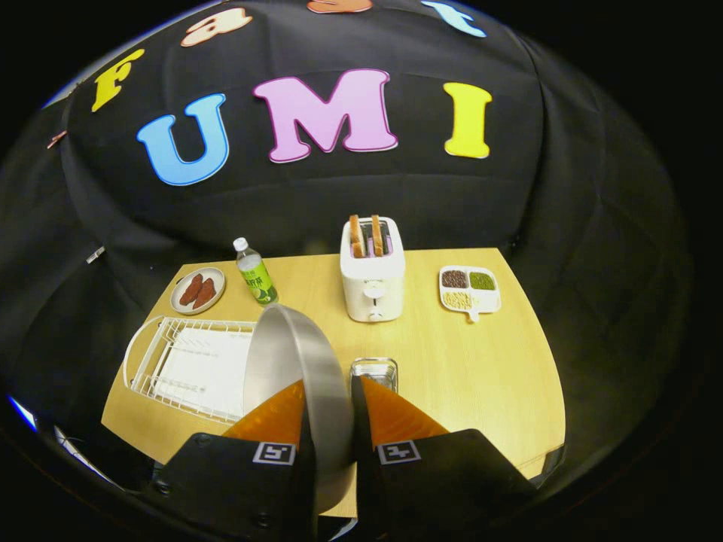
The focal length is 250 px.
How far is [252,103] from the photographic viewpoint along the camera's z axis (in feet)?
1.424

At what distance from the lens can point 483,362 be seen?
1.338 feet

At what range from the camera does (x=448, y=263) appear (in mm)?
643

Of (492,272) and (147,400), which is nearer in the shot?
(147,400)

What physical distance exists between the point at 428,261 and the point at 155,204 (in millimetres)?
902

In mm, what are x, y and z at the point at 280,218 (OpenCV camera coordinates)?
(-240, -183, 700)

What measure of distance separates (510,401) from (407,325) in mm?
288

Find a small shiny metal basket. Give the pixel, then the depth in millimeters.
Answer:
(374, 370), 375 millimeters

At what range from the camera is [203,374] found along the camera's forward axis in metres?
0.405

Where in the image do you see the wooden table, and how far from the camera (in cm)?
(481, 368), 39.9 cm

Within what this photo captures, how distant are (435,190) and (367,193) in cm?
20.7

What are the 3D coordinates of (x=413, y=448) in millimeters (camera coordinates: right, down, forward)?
(20, 67, 60)

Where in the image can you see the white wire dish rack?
[187, 365]

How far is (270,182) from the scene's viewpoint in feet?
2.004

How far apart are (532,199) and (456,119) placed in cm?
45.9

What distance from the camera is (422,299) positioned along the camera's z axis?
55.3cm

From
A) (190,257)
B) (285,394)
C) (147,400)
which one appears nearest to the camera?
(285,394)

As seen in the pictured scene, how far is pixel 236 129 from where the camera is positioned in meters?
0.478

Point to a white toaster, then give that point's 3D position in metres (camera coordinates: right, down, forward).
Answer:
(372, 278), at (0.019, 0.015, 0.417)

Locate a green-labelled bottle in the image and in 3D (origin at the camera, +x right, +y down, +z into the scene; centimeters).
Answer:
(255, 272), at (-22.3, 0.3, 49.0)

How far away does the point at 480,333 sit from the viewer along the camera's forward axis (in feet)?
1.511

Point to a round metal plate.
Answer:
(292, 368)

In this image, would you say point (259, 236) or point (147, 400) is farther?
point (259, 236)
